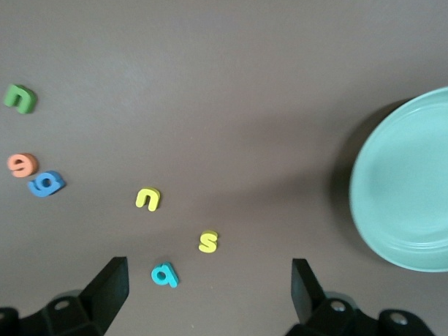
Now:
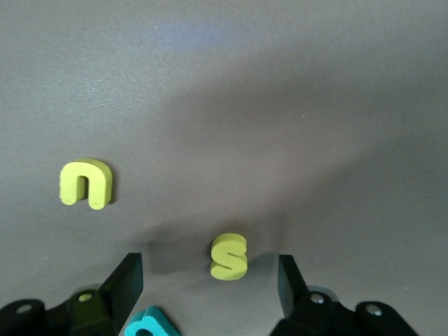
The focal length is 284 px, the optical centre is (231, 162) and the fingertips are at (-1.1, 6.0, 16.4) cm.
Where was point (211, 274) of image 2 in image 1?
[199, 248]
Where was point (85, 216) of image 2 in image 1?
[145, 213]
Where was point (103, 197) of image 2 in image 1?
[155, 206]
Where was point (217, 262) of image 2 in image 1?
[202, 243]
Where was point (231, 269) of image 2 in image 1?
[208, 247]
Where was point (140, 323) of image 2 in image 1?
[160, 269]
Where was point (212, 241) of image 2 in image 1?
[201, 232]
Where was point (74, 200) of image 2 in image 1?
[142, 205]
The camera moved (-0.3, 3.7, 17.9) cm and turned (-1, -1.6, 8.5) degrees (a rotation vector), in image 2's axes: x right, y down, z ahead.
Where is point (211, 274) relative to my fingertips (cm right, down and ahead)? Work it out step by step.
Match in image 1: (199, 248)
Lens distortion: small
Without the rotation = (199, 248) rotated by (1, 1.6, -8.5) degrees = (220, 246)
Shift in y = 246 − 274 = -28 px
Pixels from centre = 246 − 162 = 84 px
Depth = (focal length × move down − pixels from centre × move ahead) / shift = (284 × 3.7 − 84 × 17.9) / (-28) = (1050.8 − 1503.6) / (-28) = -452.8 / (-28) = 16.2 cm
Right of the camera = (x − centre x) × depth / focal length = (211 − 231) × 16.2 / 284 = -1.1 cm
Down from the camera = (y − centre y) × depth / focal length = (274 − 162) × 16.2 / 284 = 6.4 cm
Offset = (right, down, depth) − fingertips = (-1.1, 6.4, 16.2) − (-1.1, 6.0, 16.4) = (0.0, 0.4, -0.2) cm
Between the fingers? yes
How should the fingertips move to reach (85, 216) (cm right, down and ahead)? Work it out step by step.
Match in image 1: (145, 213)
Lens distortion: small
Without the rotation = (145, 213) rotated by (1, 1.6, -8.5) degrees = (162, 219)
Shift in x = 162 − 85 = 77 px
Pixels from centre = 162 − 231 = -69 px
Depth = (focal length × move right − pixels from centre × move ahead) / shift = (284 × (-0.3) − (-69) × 17.9) / 77 = (-85.2 − (-1235.1)) / 77 = 1149.9 / 77 = 14.9 cm
Right of the camera = (x − centre x) × depth / focal length = (85 − 231) × 14.9 / 284 = -7.7 cm
Down from the camera = (y − centre y) × depth / focal length = (216 − 162) × 14.9 / 284 = 2.8 cm
Offset = (right, down, depth) − fingertips = (-7.7, 2.8, 14.9) − (-1.1, 6.0, 16.4) = (-6.6, -3.2, -1.5) cm
Between the fingers? no
